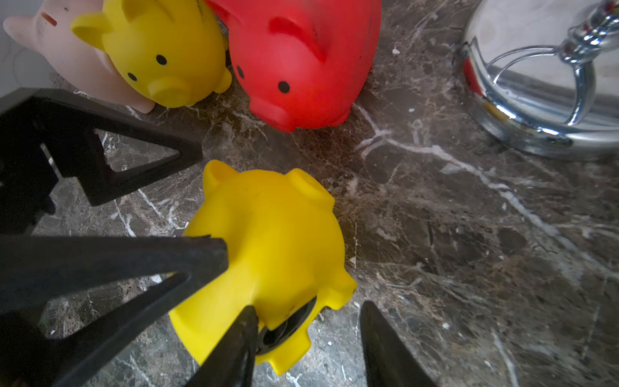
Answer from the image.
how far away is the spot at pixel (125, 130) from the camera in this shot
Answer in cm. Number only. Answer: 13.3
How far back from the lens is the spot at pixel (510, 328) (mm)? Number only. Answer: 140
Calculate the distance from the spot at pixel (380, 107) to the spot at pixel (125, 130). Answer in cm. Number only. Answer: 19.1
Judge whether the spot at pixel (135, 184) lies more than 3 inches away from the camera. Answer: Yes
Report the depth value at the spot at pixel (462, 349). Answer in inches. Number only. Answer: 5.8
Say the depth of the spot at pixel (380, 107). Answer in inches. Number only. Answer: 7.6
